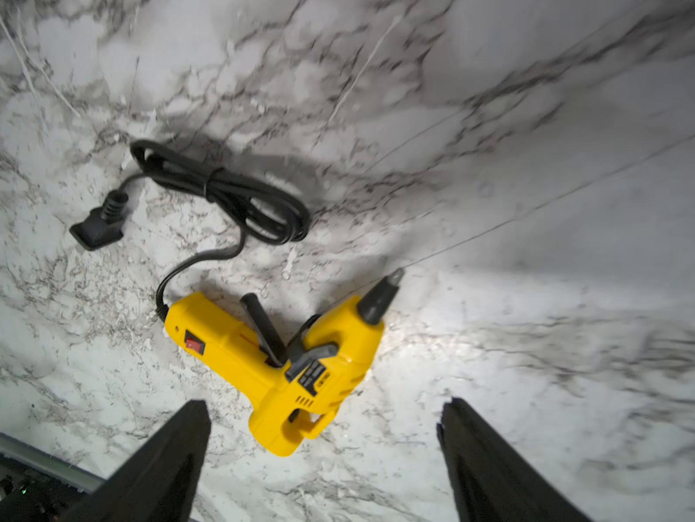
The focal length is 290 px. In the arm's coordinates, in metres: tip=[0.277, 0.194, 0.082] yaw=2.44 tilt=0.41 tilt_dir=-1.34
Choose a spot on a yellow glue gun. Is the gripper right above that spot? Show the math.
Yellow glue gun: at (296, 379)
Spot straight below the gripper: (360, 346)
Offset right in the image ~ -0.032 m
Offset up in the image ~ -0.022 m
Image right, in the arm's axes = (cos(yaw), sin(yaw)) = (cos(2.44), sin(2.44)) = (-0.764, 0.645)
Image up, in the arm's axes = (-sin(yaw), cos(yaw)) = (-0.645, -0.764)
Move = offset right * image right + offset up * image up = -0.032 * (-0.764, 0.645) + (-0.022) * (-0.645, -0.764) = (0.039, -0.004) m
Target = tip + move = (0.277, 0.194) + (0.039, -0.004) = (0.316, 0.190) m
Distance to move = sqrt(0.039**2 + (-0.004)**2) = 0.039 m
Lined up (within 0.02 m)? 0.039 >= 0.02, so no
